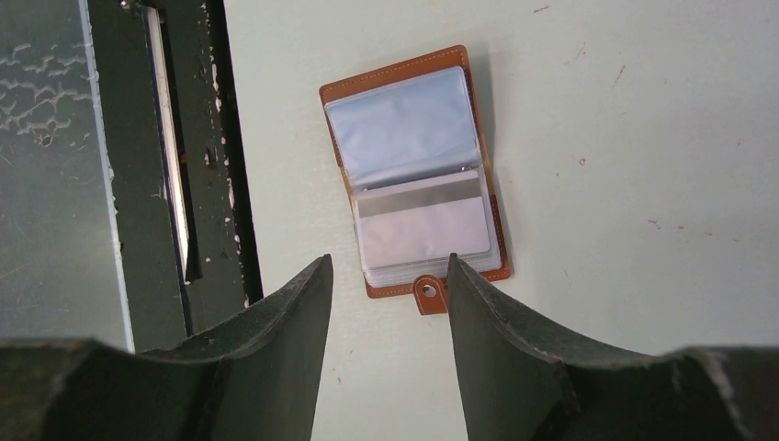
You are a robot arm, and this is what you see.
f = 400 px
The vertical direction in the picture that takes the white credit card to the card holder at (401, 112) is up.
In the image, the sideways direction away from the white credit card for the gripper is left.
